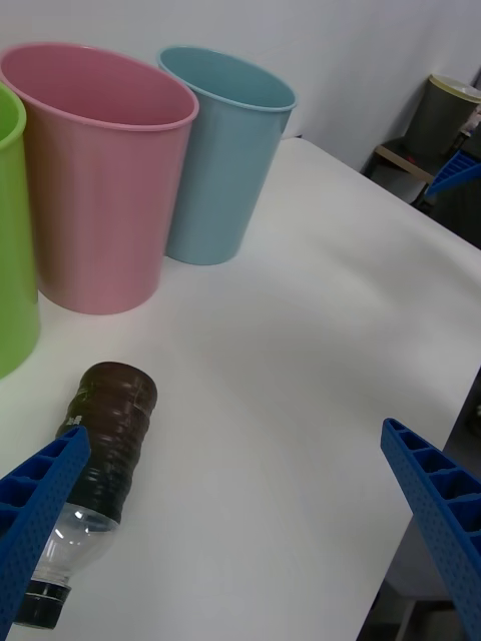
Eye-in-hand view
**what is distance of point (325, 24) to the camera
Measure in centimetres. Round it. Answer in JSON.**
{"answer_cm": 77}

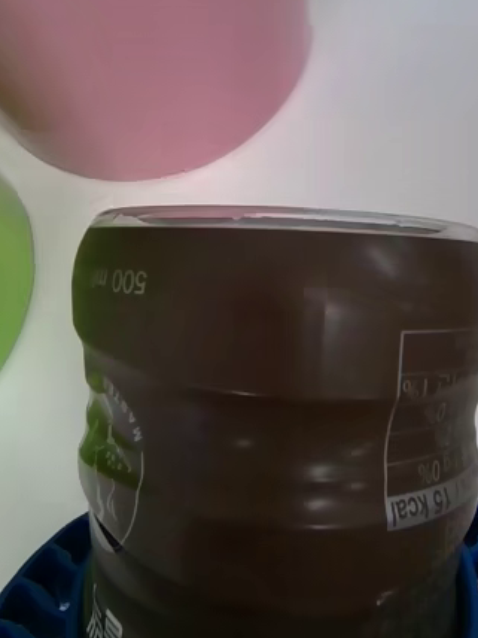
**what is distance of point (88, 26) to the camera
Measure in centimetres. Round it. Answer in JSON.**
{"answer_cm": 17}

